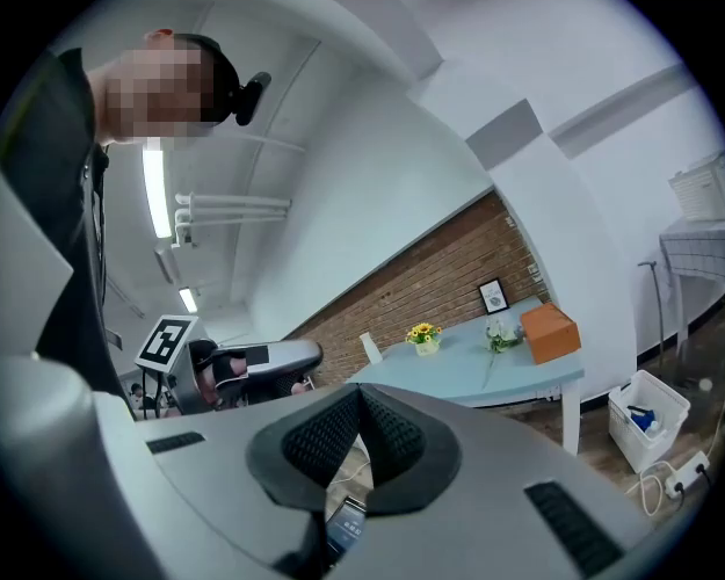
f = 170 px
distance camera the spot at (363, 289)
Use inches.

Roughly 68.2 in

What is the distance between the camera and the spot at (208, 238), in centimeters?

Roughly 217.8 cm

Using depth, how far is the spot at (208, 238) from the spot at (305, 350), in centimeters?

Roughly 319.7 cm

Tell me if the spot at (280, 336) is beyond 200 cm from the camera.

Yes

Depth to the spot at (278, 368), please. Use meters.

Roughly 0.152 m

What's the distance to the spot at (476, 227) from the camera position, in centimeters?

Roughly 100.4 cm

